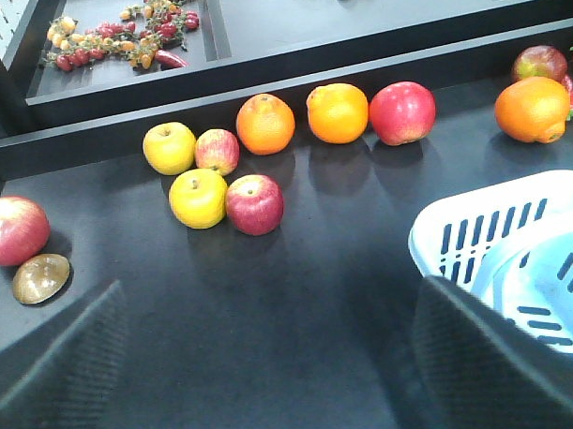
Looking through the camera, the surface at (514,140) is about 69.1 cm away.
The surface at (388,124) sits 66.5 cm from the camera.
The estimated distance from the surface at (388,124) to the surface at (264,375) is 38.2 cm.
